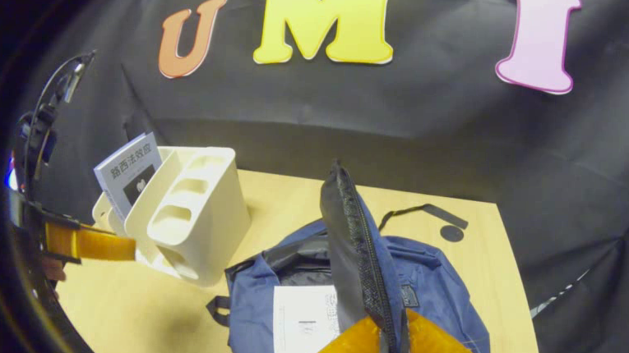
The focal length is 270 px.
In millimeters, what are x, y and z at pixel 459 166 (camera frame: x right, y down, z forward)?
(331, -37, 566)

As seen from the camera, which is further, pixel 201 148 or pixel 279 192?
pixel 279 192

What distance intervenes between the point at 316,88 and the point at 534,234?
71.5cm

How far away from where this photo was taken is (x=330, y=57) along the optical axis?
56.5 centimetres

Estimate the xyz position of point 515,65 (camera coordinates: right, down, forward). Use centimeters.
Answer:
(34.7, -26.6, 37.2)

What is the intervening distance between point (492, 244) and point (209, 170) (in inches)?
24.86

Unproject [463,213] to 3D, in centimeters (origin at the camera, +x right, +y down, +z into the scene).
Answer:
(36.1, 9.6, 58.4)

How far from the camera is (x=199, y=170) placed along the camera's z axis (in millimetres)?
528

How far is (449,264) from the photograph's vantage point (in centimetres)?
39.9

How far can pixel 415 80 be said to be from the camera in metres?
0.503

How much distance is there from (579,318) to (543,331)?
0.231 metres

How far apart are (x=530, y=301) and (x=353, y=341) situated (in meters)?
1.031

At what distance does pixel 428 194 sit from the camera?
659 millimetres

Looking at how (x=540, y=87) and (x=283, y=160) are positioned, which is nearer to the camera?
(x=540, y=87)

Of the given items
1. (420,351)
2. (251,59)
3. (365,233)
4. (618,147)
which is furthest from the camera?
(251,59)

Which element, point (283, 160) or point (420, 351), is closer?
point (420, 351)

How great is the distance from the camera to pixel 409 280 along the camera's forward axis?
38.5 cm

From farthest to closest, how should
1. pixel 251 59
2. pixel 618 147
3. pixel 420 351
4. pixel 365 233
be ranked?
pixel 251 59 > pixel 618 147 > pixel 365 233 > pixel 420 351

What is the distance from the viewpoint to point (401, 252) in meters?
0.432

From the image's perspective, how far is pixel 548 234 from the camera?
510 mm

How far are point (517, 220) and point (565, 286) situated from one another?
426mm

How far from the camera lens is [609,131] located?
12.08 inches

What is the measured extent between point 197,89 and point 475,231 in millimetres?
903
